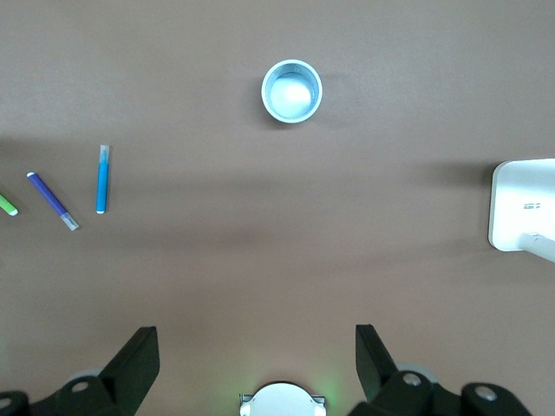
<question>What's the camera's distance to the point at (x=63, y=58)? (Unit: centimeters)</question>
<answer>Looks like 58.5 centimeters.</answer>
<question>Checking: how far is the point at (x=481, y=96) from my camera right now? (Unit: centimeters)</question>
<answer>The depth is 57.4 centimeters.</answer>
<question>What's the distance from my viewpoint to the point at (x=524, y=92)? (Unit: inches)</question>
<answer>It's about 22.5 inches away.</answer>
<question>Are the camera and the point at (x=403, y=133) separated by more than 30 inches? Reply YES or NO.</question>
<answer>NO</answer>
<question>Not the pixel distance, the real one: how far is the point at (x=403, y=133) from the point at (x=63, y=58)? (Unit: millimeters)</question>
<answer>Around 614 millimeters, point to point.</answer>
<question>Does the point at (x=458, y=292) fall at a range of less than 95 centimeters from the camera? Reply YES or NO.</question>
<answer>YES</answer>
